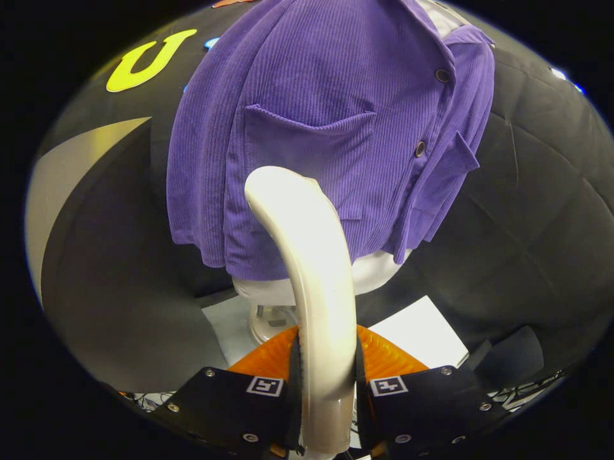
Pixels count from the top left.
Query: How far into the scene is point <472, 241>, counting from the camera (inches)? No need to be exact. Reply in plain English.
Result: In camera coordinates, point <472, 241> has a depth of 23 inches.
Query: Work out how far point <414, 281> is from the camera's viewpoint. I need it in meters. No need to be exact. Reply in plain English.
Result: The camera is separated from point <414, 281> by 0.84 meters.
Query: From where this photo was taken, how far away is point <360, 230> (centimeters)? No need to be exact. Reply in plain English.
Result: Point <360, 230> sits 24 centimeters from the camera.
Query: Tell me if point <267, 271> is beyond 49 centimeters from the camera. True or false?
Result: false
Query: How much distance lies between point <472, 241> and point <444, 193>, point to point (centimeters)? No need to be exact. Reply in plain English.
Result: The actual distance between point <472, 241> and point <444, 193> is close to 52 centimeters.
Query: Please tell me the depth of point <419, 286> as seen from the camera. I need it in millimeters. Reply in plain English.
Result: From the viewpoint of this photo, point <419, 286> is 817 millimeters away.
